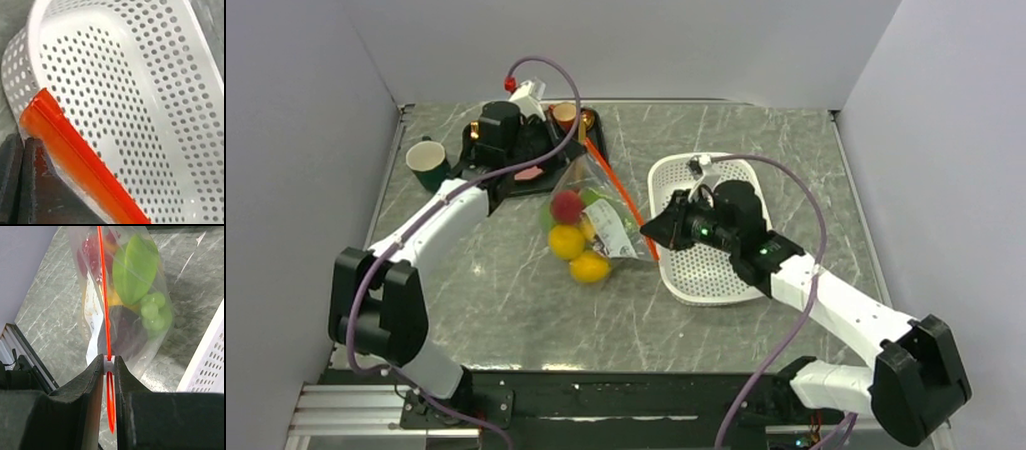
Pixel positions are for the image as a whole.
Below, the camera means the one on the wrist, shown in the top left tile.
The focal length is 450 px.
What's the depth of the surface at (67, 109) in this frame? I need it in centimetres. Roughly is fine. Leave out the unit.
45
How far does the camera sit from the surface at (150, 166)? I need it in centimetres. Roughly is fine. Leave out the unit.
53
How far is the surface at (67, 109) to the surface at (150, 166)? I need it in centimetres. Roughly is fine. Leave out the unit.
13
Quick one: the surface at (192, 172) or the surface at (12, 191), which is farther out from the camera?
surface at (192, 172)
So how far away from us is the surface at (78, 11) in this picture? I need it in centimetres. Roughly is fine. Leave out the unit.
48
